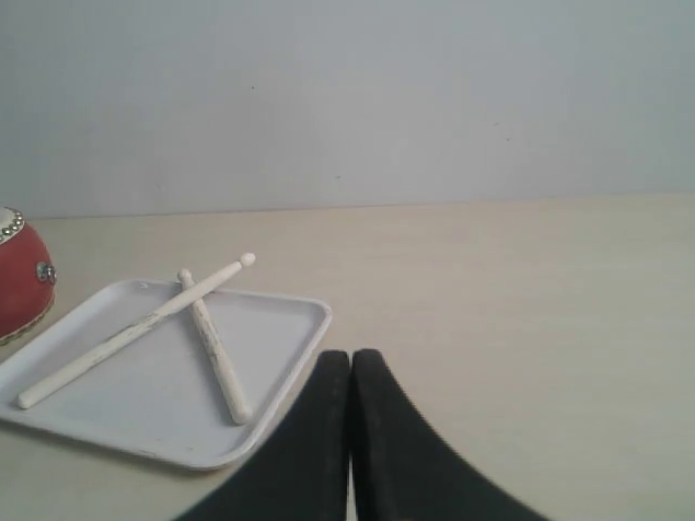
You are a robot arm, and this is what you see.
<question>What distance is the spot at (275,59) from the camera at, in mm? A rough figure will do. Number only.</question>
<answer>628</answer>
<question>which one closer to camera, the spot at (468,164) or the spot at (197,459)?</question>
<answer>spot at (197,459)</answer>
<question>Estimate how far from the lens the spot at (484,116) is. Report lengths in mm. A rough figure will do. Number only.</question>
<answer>632</answer>
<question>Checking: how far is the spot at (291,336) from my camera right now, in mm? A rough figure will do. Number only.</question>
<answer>483</answer>
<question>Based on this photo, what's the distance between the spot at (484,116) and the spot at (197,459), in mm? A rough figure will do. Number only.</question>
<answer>478</answer>
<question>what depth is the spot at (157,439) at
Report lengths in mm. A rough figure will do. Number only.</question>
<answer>393</answer>
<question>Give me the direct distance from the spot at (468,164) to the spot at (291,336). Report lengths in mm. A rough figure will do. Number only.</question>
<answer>330</answer>
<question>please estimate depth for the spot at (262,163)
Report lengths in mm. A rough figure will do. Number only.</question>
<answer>703</answer>
